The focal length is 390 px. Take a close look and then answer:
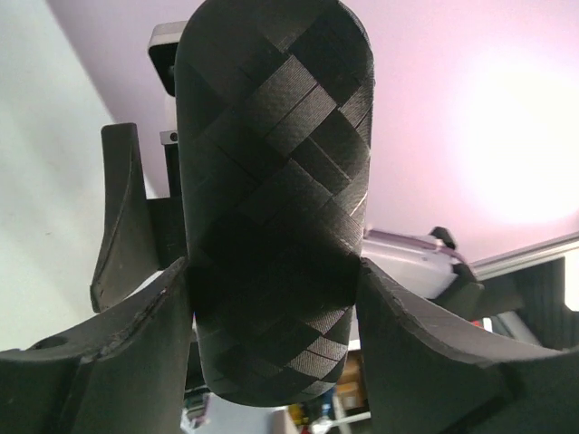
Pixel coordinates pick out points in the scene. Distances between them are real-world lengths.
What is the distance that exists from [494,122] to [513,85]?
0.071 metres

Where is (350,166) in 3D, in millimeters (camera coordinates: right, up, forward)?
(18, 15, 115)

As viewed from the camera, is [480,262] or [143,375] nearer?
[143,375]

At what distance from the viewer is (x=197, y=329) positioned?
0.136m

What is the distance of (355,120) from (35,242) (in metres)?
0.400

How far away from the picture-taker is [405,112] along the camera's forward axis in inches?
28.73

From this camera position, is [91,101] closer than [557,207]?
Yes

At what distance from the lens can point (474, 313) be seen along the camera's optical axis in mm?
485

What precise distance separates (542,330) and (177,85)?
4515 mm

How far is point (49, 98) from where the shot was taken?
1.608 feet

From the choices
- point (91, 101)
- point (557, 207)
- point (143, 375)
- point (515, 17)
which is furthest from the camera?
point (557, 207)

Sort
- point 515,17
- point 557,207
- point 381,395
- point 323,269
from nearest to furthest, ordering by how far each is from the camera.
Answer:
1. point 381,395
2. point 323,269
3. point 515,17
4. point 557,207

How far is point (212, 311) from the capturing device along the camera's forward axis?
129mm

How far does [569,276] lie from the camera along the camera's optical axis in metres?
3.232

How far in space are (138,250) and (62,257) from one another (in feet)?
0.798

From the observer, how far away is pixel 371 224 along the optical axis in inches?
33.41

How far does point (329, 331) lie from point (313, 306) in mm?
13

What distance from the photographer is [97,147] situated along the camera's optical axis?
1.866 feet

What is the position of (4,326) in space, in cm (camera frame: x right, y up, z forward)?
(-24.6, -9.5, 32.6)

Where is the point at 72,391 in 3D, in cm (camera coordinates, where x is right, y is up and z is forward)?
(-3.0, -2.4, 5.2)

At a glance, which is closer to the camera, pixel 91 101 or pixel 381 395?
pixel 381 395

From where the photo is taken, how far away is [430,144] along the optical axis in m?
0.765

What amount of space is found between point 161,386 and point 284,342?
0.050m
